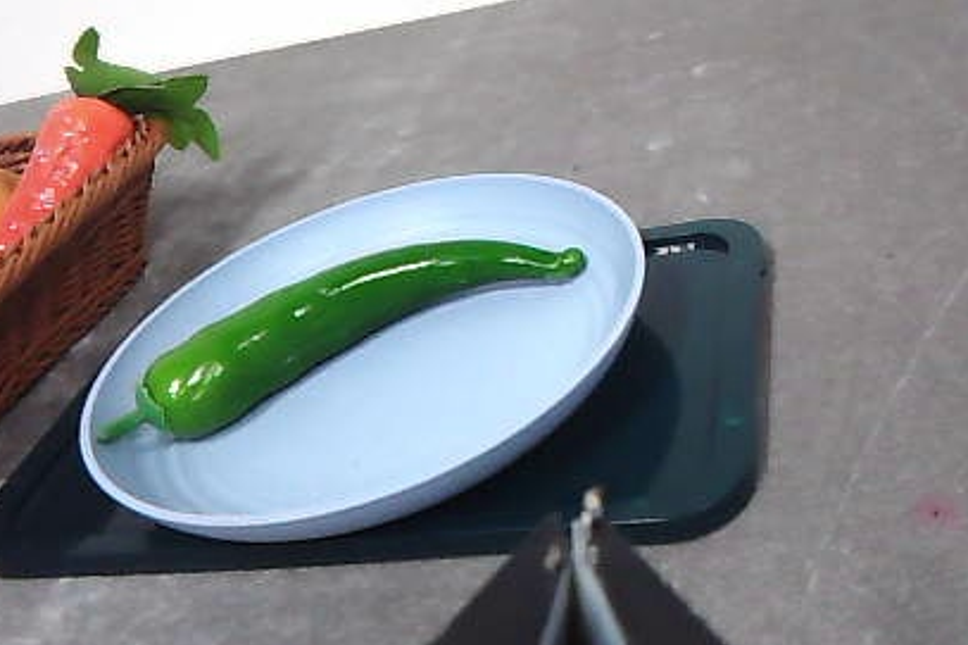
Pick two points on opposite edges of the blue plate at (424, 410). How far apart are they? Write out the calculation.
Real size ~ 18.7 cm
Opposite edges: (91, 472), (643, 251)
Apparent size = sqrt((643 - 91)**2 + (472 - 251)**2) = 595 px
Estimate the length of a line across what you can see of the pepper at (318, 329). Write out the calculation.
Real size ~ 14.8 cm
Opposite edges: (127, 412), (518, 243)
Apparent size = sqrt((518 - 127)**2 + (412 - 243)**2) = 426 px
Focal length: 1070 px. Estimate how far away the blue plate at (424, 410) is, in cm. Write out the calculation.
Depth = focal length * real size / apparent size = 1070 * 18.7 / 595 = 33.6 cm
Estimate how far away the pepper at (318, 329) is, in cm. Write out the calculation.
Depth = focal length * real size / apparent size = 1070 * 14.8 / 426 = 37.2 cm
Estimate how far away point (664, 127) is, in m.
0.506
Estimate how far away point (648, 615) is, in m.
0.101
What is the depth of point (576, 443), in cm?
32.8
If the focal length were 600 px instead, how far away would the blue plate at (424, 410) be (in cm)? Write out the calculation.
Depth = focal length * real size / apparent size = 600 * 18.7 / 595 = 18.9 cm
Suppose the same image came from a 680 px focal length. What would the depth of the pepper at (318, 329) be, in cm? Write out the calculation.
Depth = focal length * real size / apparent size = 680 * 14.8 / 426 = 23.6 cm
